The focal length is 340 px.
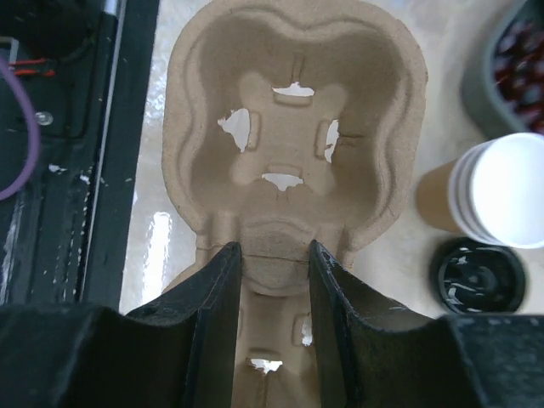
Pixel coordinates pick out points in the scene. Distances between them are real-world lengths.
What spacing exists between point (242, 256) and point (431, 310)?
0.984 ft

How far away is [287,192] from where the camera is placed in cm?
17.4

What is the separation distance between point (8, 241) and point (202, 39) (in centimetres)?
31.1

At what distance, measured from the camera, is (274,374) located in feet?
0.65

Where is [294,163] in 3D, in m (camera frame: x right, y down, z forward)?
(0.008, -0.025, 0.180)

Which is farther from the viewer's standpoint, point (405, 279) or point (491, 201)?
point (405, 279)

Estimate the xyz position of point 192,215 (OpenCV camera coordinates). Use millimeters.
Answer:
(-37, 3, 142)

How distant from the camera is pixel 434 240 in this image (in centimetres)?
36.9

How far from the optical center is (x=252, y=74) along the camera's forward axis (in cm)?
15.9

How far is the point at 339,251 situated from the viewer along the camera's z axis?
0.478 feet

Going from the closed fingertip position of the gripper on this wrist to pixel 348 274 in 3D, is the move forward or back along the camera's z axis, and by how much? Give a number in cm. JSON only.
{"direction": "back", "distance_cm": 4.5}

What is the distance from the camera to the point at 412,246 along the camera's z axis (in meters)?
0.37

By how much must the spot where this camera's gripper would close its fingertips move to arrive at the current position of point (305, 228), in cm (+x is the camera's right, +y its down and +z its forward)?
(1.3, -1.0, -0.3)

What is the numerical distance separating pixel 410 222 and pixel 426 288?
0.247ft

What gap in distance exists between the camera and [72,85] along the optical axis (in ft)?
1.07

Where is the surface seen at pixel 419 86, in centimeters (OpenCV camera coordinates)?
(5.5, -4.8, 13.0)

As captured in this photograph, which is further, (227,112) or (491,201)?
(491,201)

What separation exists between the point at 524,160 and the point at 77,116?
0.40 meters

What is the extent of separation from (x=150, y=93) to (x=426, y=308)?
373 millimetres

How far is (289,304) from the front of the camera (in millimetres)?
206

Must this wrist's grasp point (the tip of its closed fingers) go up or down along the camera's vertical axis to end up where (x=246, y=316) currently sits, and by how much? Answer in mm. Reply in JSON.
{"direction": "down", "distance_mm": 48}

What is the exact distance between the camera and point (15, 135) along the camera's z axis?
0.32m

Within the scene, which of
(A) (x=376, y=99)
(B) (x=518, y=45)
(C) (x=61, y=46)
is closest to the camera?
(A) (x=376, y=99)

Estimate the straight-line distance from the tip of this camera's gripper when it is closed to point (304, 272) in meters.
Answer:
0.02

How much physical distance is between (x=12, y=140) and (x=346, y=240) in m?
0.34

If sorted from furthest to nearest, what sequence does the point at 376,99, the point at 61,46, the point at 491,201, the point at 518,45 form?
the point at 518,45 > the point at 61,46 > the point at 491,201 > the point at 376,99
